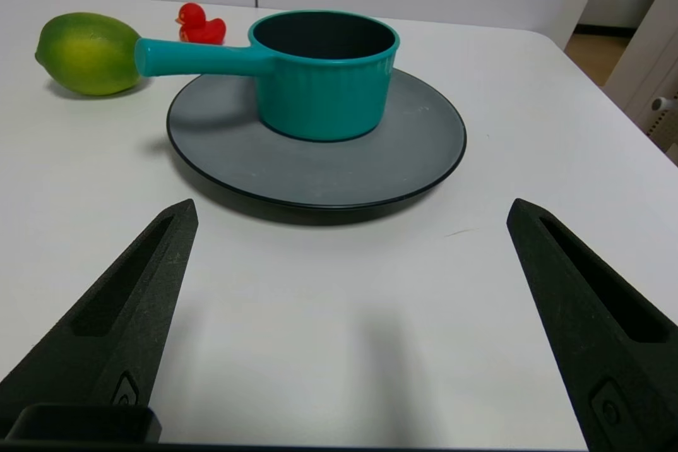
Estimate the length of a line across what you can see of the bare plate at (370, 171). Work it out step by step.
Physical size ≈ 20.7 cm
Edges: (173, 145), (465, 137)
Apparent size = √((465 - 173)² + (145 - 137)²) = 292 px
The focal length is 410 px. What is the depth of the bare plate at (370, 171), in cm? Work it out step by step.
Distance = focal length × physical size / apparent size = 410 × 20.7 / 292 = 29.1 cm
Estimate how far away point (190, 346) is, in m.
0.19
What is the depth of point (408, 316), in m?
0.21
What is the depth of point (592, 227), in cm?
27.1
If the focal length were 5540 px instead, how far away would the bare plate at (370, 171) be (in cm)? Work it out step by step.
Distance = focal length × physical size / apparent size = 5540 × 20.7 / 292 = 392.7 cm
